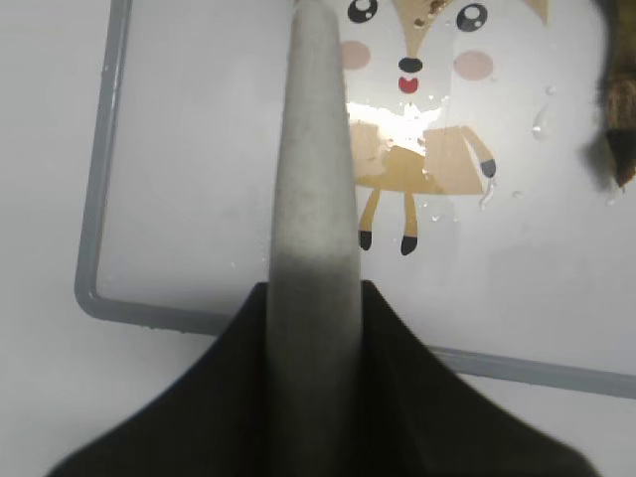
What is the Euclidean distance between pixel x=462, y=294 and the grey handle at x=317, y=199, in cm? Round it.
9 cm.
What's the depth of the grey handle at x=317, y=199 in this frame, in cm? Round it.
10 cm.
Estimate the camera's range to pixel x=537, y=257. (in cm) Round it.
17 cm.
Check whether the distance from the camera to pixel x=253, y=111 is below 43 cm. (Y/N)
Y.
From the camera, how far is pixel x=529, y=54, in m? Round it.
0.17 m.
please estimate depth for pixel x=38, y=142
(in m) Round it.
0.20 m.
